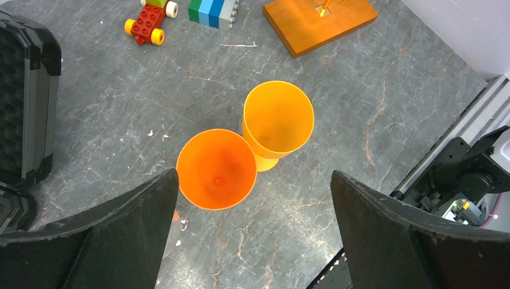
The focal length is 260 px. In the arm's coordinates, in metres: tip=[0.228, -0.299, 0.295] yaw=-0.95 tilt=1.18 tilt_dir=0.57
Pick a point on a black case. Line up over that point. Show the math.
Black case: at (30, 54)
Where the gripper would land: (242, 198)
Offset right in the image: about -0.217 m
Offset up in the image: about 0.139 m
Image right, in the arm's axes = (cos(yaw), sin(yaw)) = (cos(-0.95), sin(-0.95)) = (0.582, -0.813)
Image up, in the arm's axes = (-sin(yaw), cos(yaw)) = (0.813, 0.582)
Move = offset right * image right + offset up * image up = -0.217 * (0.582, -0.813) + 0.139 * (0.813, 0.582) = (-0.013, 0.257) m
Target = tip + move = (0.228, -0.299) + (-0.013, 0.257) = (0.215, -0.042) m
Length of the move = sqrt((-0.013)^2 + 0.257^2) = 0.257 m
Lined up to begin with (within 0.02 m)? 0.257 >= 0.02, so no
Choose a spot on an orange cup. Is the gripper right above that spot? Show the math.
Orange cup: at (216, 167)
Where the gripper would land: (242, 198)
Offset right in the image: about -0.031 m
Offset up in the image: about 0.050 m
Image right, in the arm's axes = (cos(yaw), sin(yaw)) = (cos(-0.95), sin(-0.95)) = (0.582, -0.813)
Image up, in the arm's axes = (-sin(yaw), cos(yaw)) = (0.813, 0.582)
Move = offset right * image right + offset up * image up = -0.031 * (0.582, -0.813) + 0.050 * (0.813, 0.582) = (0.023, 0.054) m
Target = tip + move = (0.228, -0.299) + (0.023, 0.054) = (0.251, -0.245) m
Length of the move = sqrt(0.023^2 + 0.054^2) = 0.059 m
Lined up (within 0.02 m)? 0.059 >= 0.02, so no
